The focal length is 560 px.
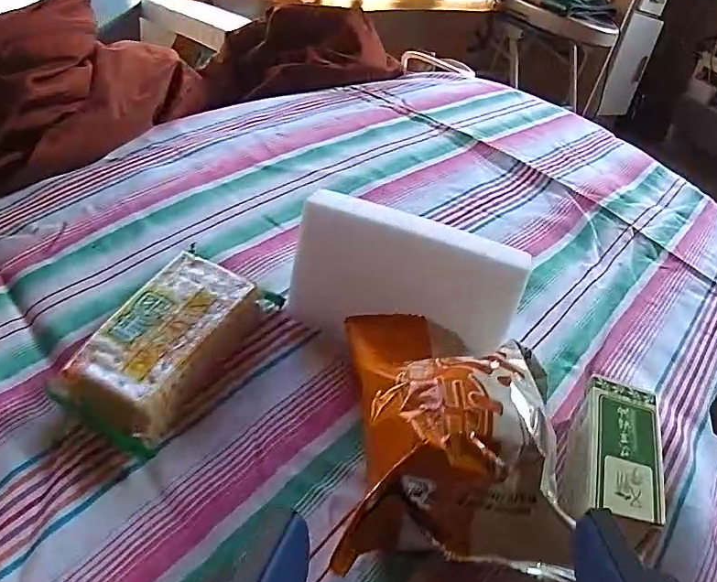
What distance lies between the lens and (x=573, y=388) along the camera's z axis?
0.794 feet

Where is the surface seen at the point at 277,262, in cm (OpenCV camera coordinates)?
(-4.1, -1.5, 28.7)

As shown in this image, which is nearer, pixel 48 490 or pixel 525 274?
pixel 48 490

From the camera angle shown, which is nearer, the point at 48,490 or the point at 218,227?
the point at 48,490

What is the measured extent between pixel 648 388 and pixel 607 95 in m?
1.984

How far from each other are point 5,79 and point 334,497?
290mm

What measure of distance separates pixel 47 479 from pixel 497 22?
1.697 metres

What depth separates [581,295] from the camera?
304 mm

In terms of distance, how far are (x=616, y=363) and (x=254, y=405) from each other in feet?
0.580

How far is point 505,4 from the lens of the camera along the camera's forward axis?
146.8cm

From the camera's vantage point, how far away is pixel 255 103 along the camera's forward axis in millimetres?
443

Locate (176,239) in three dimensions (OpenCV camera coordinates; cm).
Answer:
(-9.9, -2.9, 29.3)

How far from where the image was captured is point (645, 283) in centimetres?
32.7

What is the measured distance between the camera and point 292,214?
0.325 meters

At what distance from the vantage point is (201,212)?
315mm

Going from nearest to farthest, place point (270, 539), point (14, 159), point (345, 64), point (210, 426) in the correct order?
point (270, 539) → point (210, 426) → point (14, 159) → point (345, 64)

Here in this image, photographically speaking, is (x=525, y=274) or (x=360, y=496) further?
(x=525, y=274)

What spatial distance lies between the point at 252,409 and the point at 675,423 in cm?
19.0

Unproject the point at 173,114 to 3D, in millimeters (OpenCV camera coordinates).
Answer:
(-148, -141, 416)

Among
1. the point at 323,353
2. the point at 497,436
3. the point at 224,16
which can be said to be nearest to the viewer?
the point at 497,436

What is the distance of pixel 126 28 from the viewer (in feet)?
2.569

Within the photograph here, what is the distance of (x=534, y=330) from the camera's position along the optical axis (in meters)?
0.273

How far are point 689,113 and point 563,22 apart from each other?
1068 mm
